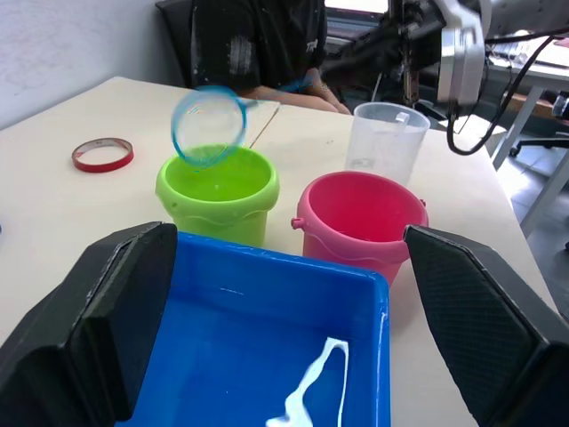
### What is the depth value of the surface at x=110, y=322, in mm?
Looks like 57mm.

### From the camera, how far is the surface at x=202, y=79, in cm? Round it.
About 90cm.

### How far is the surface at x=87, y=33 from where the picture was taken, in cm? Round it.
Roughly 74cm.

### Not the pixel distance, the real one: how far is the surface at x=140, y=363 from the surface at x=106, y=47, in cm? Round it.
Estimated: 90cm.

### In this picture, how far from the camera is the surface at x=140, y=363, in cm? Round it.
7cm from the camera.

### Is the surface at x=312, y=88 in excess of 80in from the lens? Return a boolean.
False

